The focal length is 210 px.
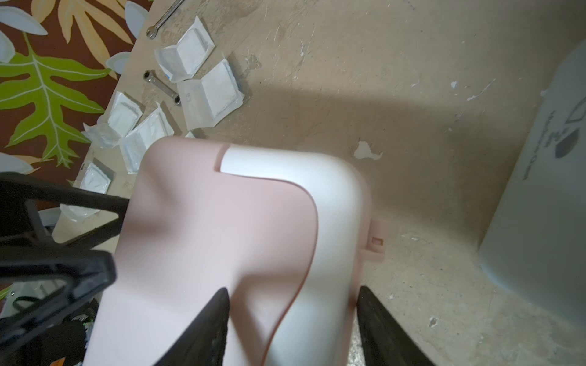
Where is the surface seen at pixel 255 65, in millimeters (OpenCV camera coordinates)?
(-56, -173, 327)

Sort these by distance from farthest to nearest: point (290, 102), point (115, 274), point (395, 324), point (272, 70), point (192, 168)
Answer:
point (272, 70)
point (290, 102)
point (192, 168)
point (115, 274)
point (395, 324)

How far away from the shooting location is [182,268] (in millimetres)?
113

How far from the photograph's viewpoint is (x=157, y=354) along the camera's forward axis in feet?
0.361

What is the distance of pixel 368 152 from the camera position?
0.786 ft

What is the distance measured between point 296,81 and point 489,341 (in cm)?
32.8

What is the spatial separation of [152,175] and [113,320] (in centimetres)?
8.4

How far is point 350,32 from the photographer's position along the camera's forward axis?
0.276 m

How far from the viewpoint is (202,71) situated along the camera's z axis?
1.213 feet

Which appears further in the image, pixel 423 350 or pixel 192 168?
pixel 423 350

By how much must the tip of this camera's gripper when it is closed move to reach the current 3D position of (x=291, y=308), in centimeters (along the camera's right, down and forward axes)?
(0.0, 0.0, -0.7)

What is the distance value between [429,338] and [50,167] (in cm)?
74.1

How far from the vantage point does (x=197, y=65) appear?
1.226 ft

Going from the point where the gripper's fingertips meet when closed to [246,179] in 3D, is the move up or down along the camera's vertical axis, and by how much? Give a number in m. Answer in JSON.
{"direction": "up", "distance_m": 0.052}

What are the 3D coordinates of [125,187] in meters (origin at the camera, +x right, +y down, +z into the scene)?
(-0.314, 0.009, 0.390)

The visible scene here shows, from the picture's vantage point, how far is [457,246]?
195mm

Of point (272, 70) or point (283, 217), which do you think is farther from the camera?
point (272, 70)

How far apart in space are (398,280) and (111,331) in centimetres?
23.2

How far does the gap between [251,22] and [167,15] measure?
0.760ft

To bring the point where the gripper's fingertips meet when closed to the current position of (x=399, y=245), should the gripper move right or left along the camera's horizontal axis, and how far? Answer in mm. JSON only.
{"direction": "right", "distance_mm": 111}

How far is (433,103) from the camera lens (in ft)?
0.734

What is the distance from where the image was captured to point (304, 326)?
0.085m

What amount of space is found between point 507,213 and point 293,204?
187 mm

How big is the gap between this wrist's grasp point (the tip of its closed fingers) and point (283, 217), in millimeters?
35

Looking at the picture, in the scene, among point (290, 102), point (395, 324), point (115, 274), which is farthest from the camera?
point (290, 102)

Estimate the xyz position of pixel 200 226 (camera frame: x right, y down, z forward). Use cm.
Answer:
(-5.0, 2.3, 11.4)

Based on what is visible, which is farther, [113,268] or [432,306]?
[432,306]
